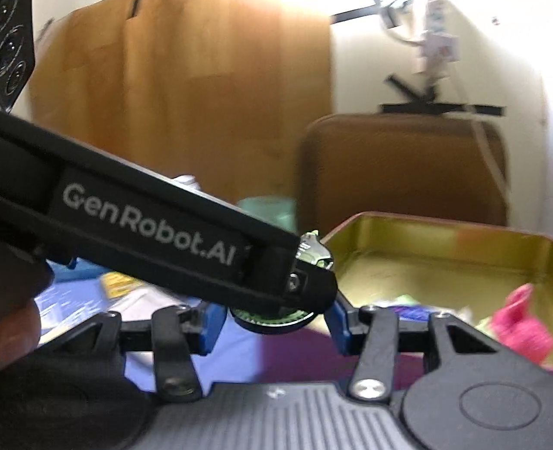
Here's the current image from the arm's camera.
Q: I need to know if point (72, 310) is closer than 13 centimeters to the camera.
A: nope
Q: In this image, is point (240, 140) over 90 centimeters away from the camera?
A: nope
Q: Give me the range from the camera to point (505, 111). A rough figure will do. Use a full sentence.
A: The range from the camera to point (505, 111) is 43 centimeters.
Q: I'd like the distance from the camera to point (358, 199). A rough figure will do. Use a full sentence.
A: Point (358, 199) has a depth from the camera of 50 centimeters.
